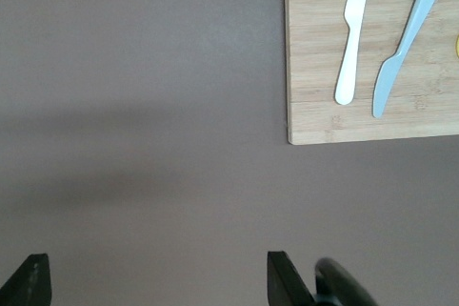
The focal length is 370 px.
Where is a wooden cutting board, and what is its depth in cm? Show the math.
Location: (437, 97)
Endpoints: (286, 44), (456, 39)
Size in the image = sqrt((456 - 286)**2 + (44 - 39)**2) = 170 px
True size ~ 21.4 cm
Distance from the camera = focal length * true size / size in the image = 370 * 21.4 / 170 = 46.6 cm
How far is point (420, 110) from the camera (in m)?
0.47
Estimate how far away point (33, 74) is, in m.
0.46
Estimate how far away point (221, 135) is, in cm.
48.0
